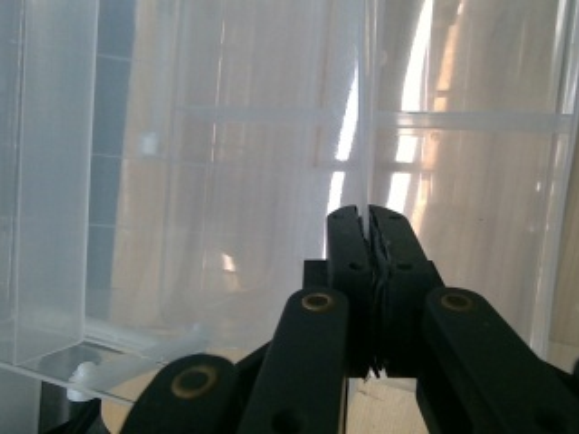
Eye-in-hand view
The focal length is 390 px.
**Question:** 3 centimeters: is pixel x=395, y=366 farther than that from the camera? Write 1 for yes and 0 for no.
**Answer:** 1

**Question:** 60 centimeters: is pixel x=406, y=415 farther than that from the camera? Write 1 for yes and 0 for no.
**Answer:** 0

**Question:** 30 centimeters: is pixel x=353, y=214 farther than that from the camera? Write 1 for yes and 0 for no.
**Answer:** 0

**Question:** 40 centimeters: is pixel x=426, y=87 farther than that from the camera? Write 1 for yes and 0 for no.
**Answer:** 0

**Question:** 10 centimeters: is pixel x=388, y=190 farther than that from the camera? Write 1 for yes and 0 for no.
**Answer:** 1

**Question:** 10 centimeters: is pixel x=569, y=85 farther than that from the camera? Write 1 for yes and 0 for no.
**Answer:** 1

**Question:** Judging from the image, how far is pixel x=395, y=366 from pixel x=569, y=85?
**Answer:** 24.7 centimeters

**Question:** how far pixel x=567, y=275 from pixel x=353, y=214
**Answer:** 20.2 centimeters

